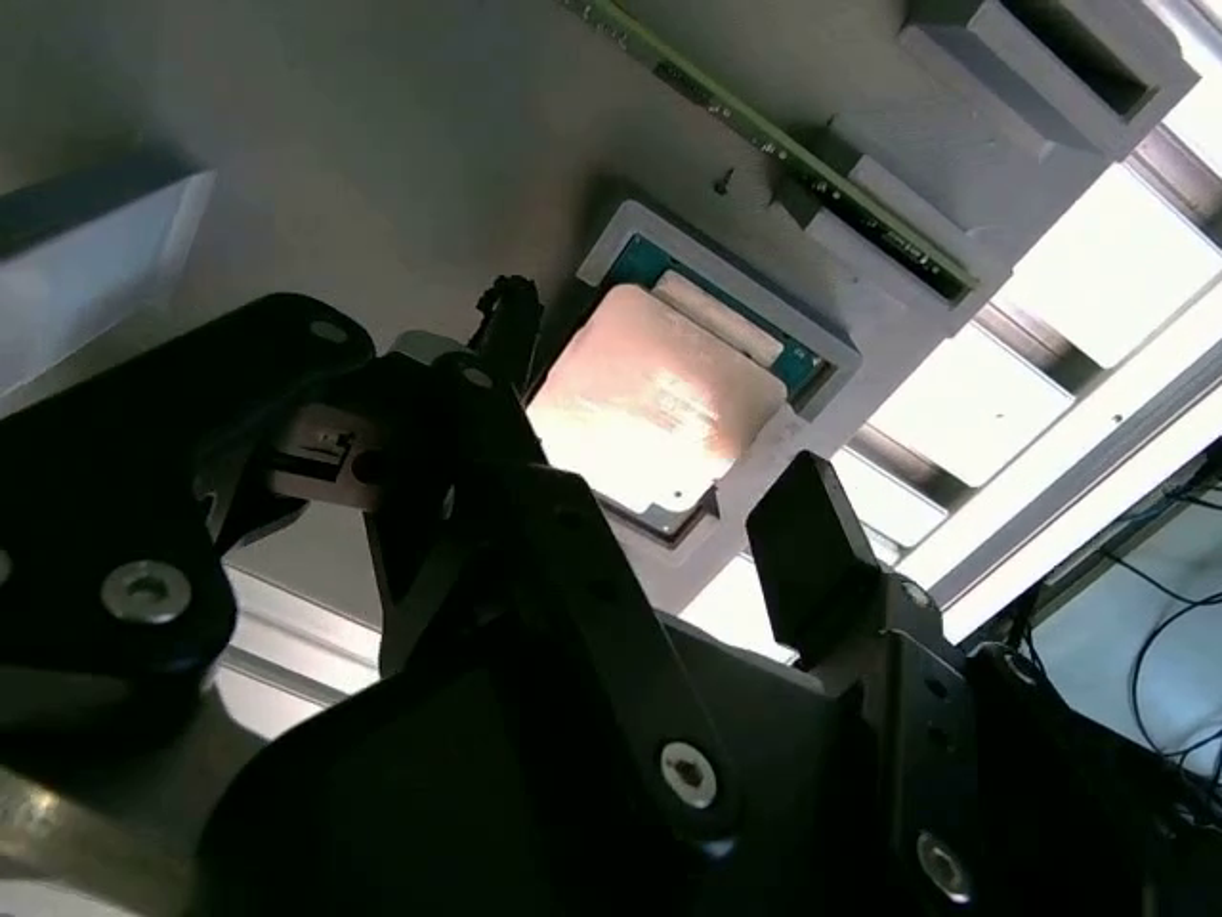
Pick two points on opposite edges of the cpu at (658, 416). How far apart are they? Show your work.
Real span ≈ 4.2 cm
Endpoints: (564, 353), (732, 465)
Span in pixels = √((732 - 564)² + (465 - 353)²) = 202 px
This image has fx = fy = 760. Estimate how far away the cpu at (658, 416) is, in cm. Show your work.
Depth = focal length × real span / span in pixels = 760 × 4.2 / 202 = 15.8 cm
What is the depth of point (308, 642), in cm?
22.2
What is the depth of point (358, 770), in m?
0.061
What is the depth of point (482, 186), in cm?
14.5
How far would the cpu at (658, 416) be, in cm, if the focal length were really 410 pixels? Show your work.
Depth = focal length × real span / span in pixels = 410 × 4.2 / 202 = 8.5 cm
